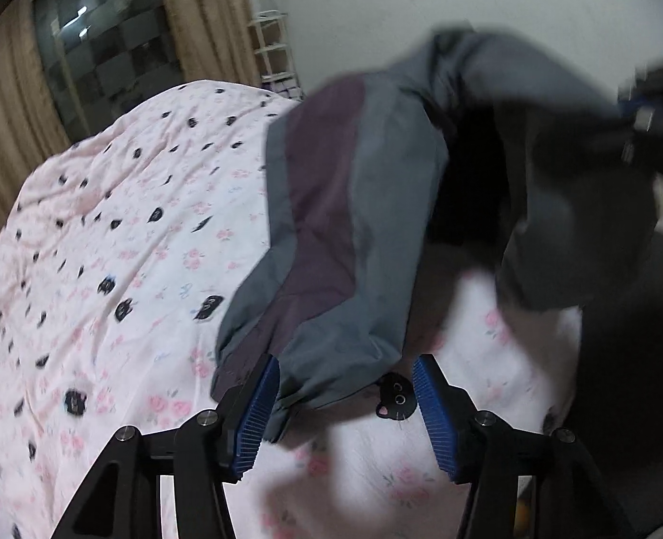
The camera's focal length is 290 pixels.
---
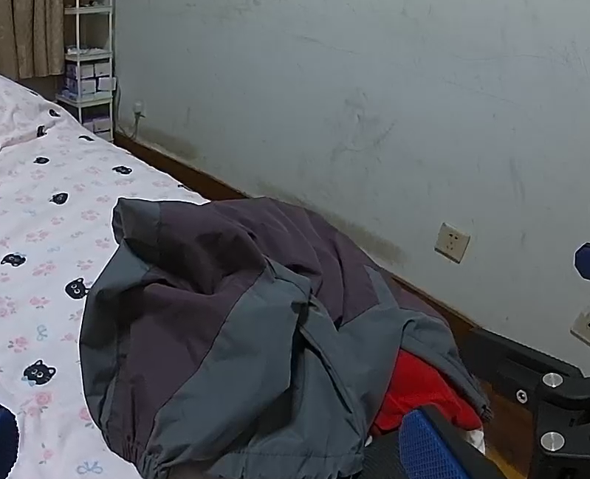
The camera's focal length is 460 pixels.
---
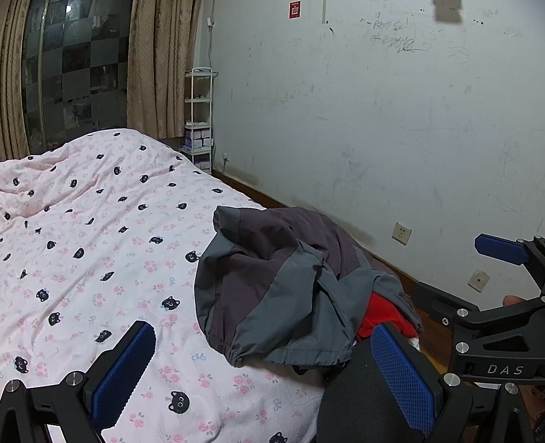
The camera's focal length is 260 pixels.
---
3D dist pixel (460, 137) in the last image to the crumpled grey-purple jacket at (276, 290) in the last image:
101.2 centimetres.
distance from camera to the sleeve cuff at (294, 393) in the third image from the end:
12.8 centimetres.
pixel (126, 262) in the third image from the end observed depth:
31.6 centimetres.
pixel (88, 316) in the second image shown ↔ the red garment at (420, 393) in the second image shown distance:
31.1 centimetres.
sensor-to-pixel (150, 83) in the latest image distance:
174.2 centimetres.
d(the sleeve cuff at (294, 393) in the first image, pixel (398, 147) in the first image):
12.8 centimetres.
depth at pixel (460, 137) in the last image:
79.3 centimetres.
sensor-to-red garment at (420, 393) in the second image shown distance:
41.2 centimetres.
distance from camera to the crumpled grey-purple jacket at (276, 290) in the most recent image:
29.2 centimetres.
